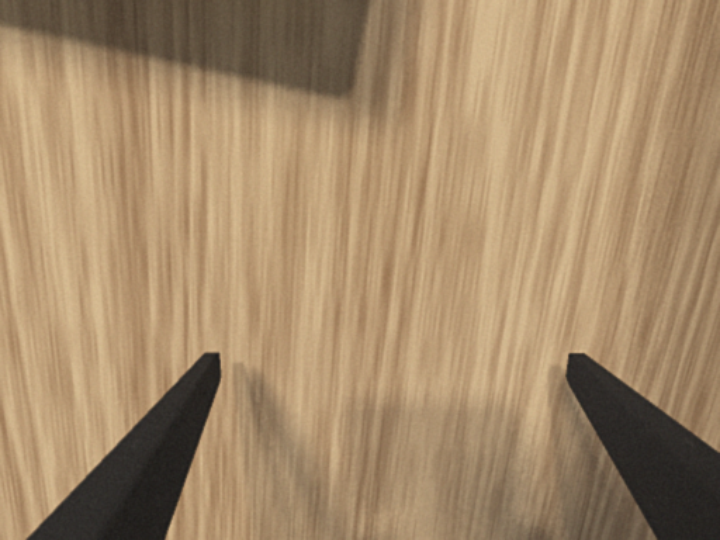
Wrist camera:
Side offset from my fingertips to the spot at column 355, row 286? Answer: It's 0.9 cm left.
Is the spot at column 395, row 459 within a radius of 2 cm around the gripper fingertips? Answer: No.
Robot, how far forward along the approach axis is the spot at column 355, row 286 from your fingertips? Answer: 1.7 cm.
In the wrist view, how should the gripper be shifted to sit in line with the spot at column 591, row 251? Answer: Correction is 4.9 cm right and 2.1 cm up.
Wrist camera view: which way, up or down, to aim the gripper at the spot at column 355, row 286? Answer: Shift up, then it points at the spot at column 355, row 286.
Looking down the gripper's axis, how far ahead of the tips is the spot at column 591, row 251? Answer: The spot at column 591, row 251: 1.9 cm.
